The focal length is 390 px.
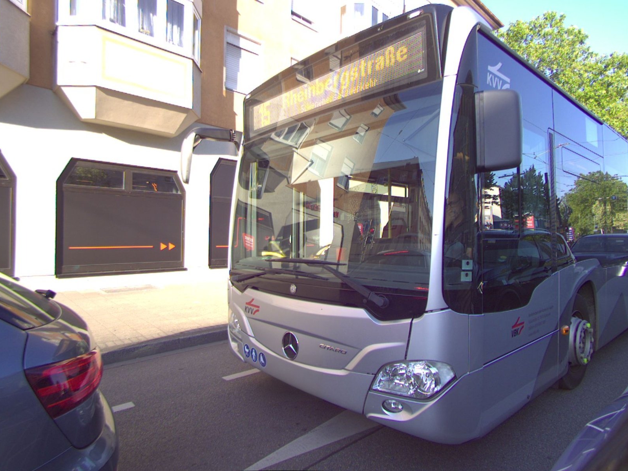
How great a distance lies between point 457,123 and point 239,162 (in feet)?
7.51

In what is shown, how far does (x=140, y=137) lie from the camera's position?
8943 millimetres

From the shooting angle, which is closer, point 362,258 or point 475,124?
point 475,124

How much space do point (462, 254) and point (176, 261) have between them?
8.51m

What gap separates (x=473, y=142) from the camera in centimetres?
242

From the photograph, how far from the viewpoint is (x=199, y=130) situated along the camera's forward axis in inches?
148

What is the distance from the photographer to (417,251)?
8.06ft

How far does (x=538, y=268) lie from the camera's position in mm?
3163

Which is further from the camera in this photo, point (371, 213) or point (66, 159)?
point (66, 159)

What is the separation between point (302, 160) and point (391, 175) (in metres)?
2.81

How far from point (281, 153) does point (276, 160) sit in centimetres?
48

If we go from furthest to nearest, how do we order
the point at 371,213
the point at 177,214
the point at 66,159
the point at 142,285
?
the point at 177,214, the point at 142,285, the point at 66,159, the point at 371,213

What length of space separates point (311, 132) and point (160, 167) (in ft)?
23.7

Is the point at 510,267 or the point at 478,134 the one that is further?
the point at 510,267

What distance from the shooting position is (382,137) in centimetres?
289

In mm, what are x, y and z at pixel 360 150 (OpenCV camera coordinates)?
(357, -629, 3016)

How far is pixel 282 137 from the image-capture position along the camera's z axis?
11.6 feet

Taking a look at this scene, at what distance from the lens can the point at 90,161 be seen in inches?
323

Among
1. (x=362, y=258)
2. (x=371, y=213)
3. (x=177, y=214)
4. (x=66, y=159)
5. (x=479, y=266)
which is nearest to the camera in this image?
(x=362, y=258)

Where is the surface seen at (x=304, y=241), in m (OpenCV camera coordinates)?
(-0.12, 0.07, 4.74)

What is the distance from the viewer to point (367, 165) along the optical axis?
2971mm

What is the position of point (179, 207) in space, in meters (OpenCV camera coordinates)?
(-3.45, -0.70, 9.77)

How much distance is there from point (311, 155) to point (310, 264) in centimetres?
100
